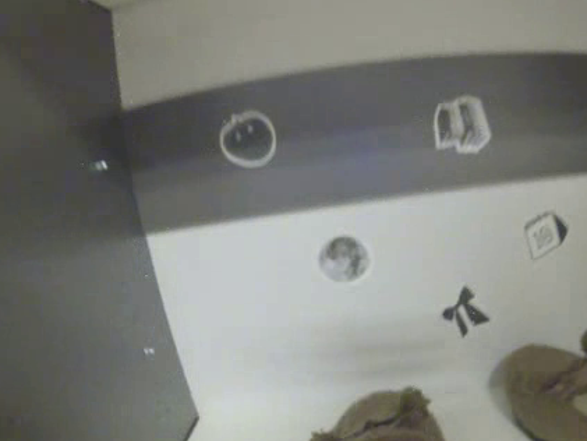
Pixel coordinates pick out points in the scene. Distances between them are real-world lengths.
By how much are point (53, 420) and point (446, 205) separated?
0.341 m

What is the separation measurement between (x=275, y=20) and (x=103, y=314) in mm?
301

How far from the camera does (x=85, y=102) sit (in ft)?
0.987

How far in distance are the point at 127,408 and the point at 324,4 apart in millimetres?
398

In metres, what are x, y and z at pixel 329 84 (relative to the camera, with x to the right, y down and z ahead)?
(0.030, -0.129, 0.354)

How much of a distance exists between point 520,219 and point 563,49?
0.185 m

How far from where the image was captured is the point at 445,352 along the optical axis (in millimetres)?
386

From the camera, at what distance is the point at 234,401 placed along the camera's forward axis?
421 millimetres

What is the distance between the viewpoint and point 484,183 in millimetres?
354

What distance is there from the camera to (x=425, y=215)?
1.200ft

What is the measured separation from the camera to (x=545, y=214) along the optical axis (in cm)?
35.1

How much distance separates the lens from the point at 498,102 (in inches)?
13.34

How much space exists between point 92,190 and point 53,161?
5.1 centimetres

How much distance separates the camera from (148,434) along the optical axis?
0.990 ft

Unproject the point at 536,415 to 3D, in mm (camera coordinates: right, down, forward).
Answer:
(193, 169, 281)

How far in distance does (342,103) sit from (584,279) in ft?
0.957

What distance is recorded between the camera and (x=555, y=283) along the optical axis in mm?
361

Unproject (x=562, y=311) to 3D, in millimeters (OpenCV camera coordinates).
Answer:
(260, 95, 364)
